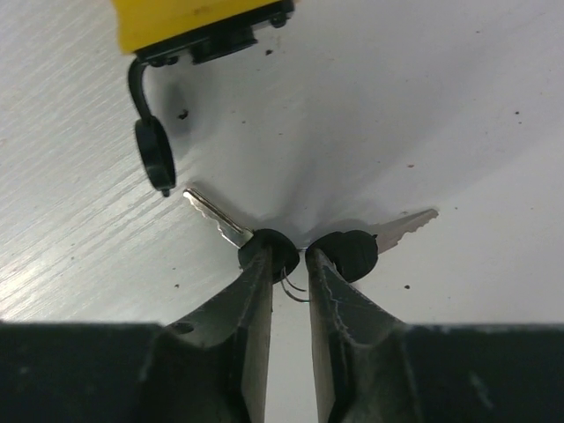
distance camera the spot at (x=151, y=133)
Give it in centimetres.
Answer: 11.0 centimetres
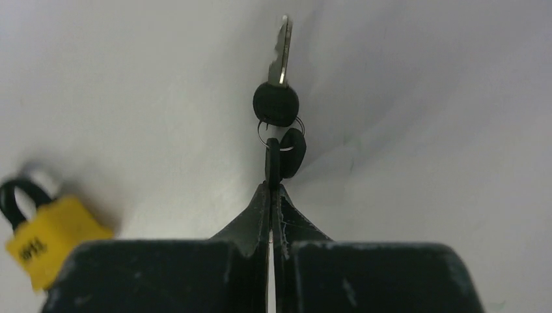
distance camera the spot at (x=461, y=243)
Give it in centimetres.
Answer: 15.9 centimetres
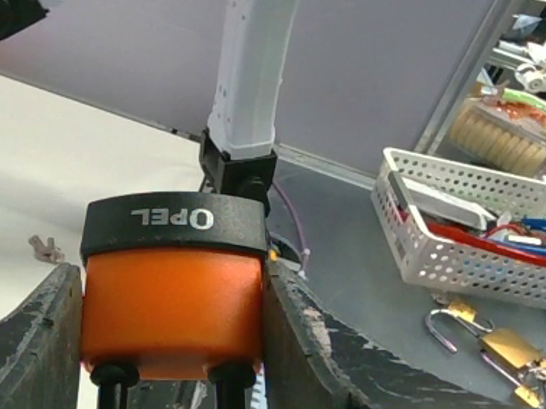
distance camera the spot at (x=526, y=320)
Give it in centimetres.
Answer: 84.7 centimetres
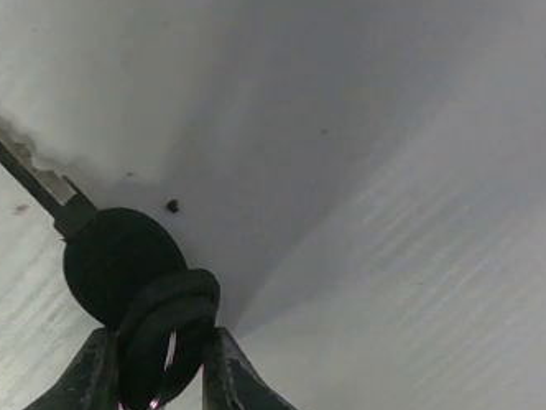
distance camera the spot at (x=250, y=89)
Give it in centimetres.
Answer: 13.4 centimetres
